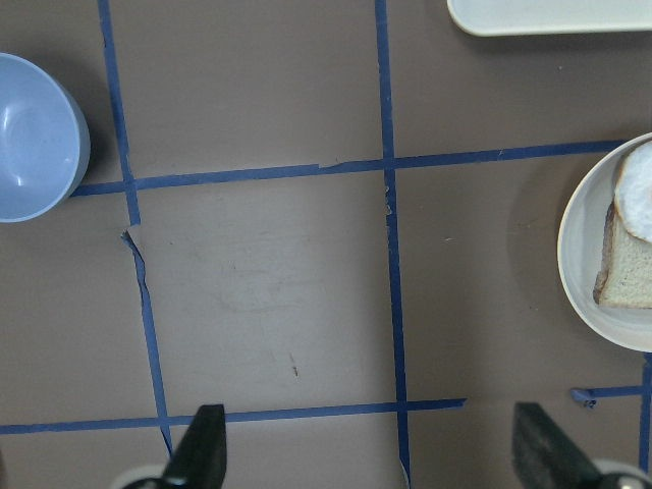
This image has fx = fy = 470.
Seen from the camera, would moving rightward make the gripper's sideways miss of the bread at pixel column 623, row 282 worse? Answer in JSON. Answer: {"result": "no"}
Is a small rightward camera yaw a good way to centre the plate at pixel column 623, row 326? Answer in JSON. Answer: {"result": "yes"}
